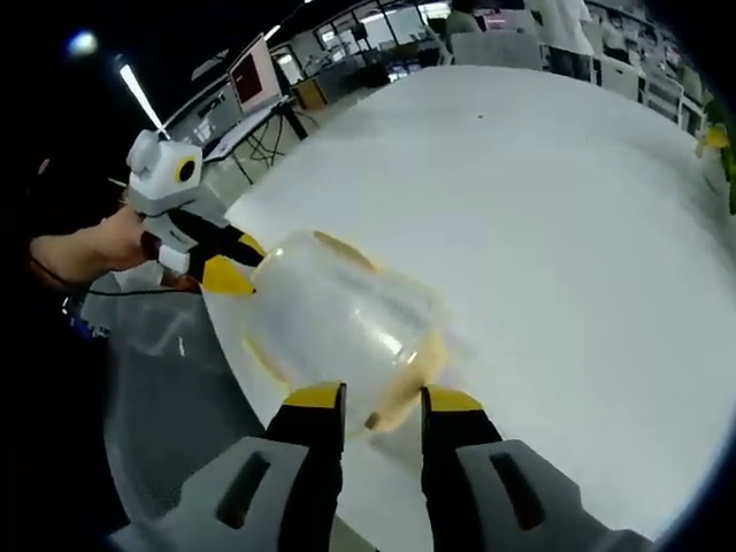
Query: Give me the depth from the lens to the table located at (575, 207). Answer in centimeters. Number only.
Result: 20.5
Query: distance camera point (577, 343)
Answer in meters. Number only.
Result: 0.146
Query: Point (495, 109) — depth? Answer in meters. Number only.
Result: 0.376
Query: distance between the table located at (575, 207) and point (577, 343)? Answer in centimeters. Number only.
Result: 16.2
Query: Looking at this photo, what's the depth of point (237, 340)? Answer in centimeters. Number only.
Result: 28.7
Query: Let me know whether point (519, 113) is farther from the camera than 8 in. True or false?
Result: true
